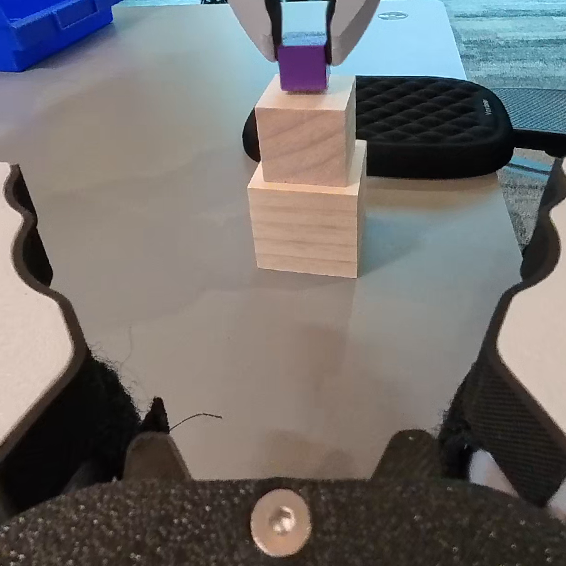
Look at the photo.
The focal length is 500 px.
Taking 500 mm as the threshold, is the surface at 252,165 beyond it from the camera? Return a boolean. false
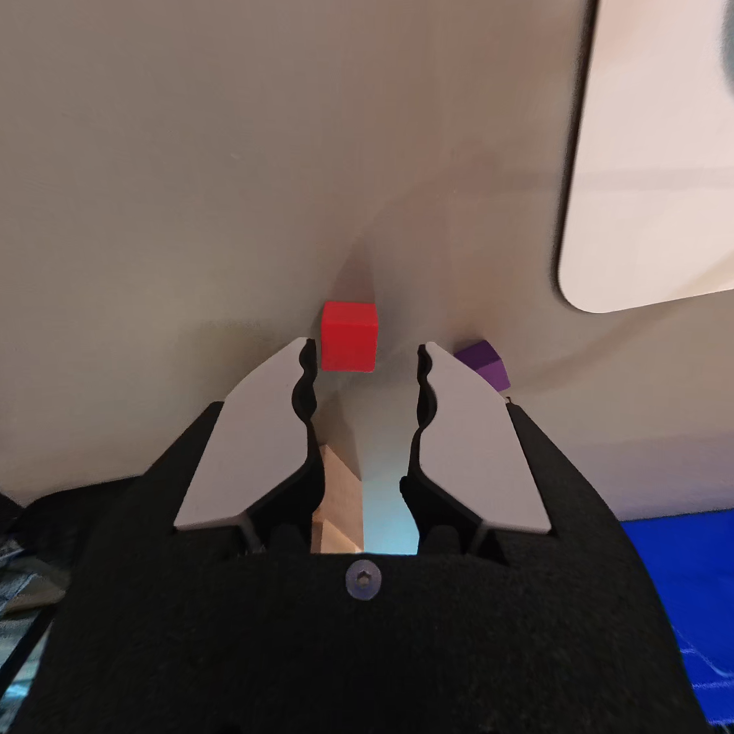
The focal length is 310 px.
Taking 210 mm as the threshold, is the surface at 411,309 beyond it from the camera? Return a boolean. false
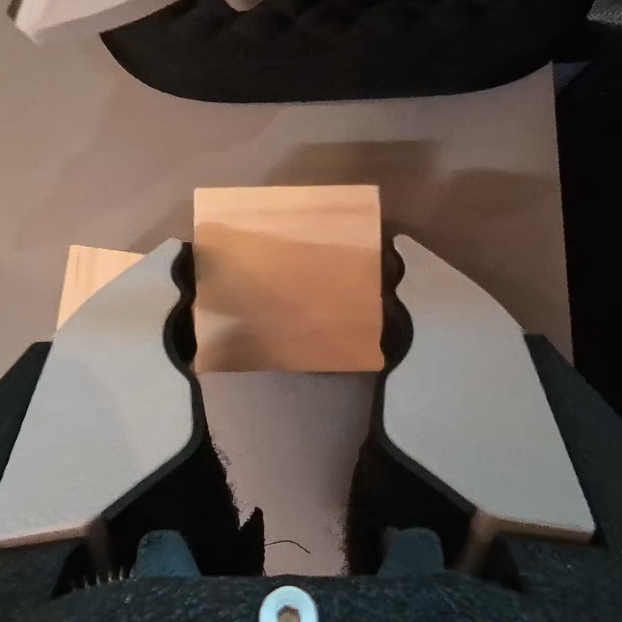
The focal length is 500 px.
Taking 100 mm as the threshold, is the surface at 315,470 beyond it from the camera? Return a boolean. true
